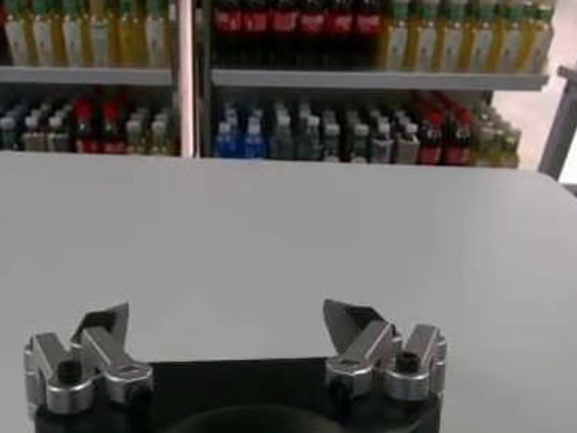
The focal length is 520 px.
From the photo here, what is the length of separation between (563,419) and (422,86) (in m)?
1.18

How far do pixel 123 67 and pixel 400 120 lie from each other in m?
0.78

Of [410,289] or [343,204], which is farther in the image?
[343,204]

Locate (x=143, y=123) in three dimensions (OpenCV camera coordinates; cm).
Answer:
(-41.3, -26.3, 143.7)

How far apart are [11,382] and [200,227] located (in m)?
0.22

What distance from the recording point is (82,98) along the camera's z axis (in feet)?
4.71

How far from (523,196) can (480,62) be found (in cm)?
92.7

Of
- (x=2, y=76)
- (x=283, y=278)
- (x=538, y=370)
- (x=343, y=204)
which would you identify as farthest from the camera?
(x=2, y=76)

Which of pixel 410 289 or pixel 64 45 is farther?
pixel 64 45

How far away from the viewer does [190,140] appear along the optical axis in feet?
4.33

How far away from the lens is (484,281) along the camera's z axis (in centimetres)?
43.5

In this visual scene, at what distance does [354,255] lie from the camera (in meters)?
0.45

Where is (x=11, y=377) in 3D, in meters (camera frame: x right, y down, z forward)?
(-0.170, 0.099, 0.296)

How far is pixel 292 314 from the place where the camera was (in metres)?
0.38

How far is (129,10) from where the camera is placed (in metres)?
1.29

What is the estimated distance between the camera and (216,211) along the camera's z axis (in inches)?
19.86

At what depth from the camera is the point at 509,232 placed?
513 mm

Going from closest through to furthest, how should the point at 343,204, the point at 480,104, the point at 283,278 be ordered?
the point at 283,278, the point at 343,204, the point at 480,104

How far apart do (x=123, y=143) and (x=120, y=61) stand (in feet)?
0.72

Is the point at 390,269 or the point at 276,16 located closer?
the point at 390,269

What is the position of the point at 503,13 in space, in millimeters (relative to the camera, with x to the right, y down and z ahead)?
(530, -504, 1352)

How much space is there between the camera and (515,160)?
1.50 meters

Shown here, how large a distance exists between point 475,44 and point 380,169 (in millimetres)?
929
